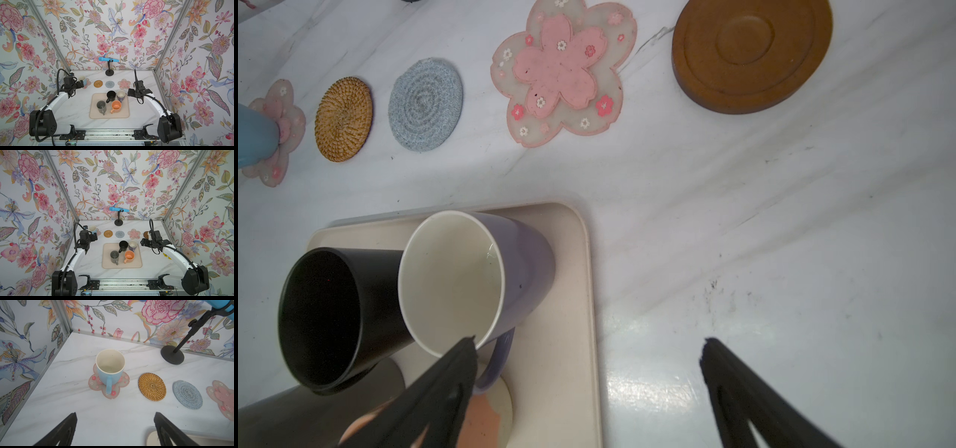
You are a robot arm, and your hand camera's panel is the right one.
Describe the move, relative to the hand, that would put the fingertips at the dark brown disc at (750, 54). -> right: 13.0 centimeters, up: 10.2 centimeters, forward: 16.3 centimeters
